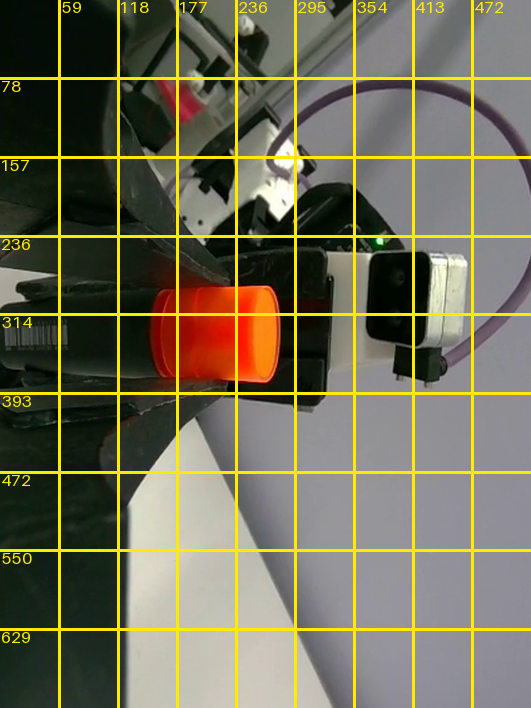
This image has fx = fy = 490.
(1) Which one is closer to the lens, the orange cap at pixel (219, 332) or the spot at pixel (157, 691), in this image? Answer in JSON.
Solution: {"result": "orange cap at pixel (219, 332)"}
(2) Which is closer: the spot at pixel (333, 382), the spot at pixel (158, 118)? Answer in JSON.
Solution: {"result": "spot at pixel (333, 382)"}
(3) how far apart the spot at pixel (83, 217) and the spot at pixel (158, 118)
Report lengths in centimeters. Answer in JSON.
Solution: {"result_cm": 177.1}
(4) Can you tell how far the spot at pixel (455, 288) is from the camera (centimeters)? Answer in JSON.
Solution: {"result_cm": 21.0}
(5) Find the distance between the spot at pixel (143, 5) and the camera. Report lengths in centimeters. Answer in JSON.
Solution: {"result_cm": 235.4}
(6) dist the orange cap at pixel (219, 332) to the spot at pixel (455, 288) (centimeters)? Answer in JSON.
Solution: {"result_cm": 12.8}
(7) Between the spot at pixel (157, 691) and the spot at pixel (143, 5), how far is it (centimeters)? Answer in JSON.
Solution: {"result_cm": 277.4}
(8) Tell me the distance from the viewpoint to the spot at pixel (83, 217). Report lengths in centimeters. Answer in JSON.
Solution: {"result_cm": 7.4}
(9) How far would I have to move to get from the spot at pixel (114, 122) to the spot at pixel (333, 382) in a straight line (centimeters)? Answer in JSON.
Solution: {"result_cm": 74.4}
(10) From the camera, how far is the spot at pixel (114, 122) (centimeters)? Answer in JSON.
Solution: {"result_cm": 6.3}
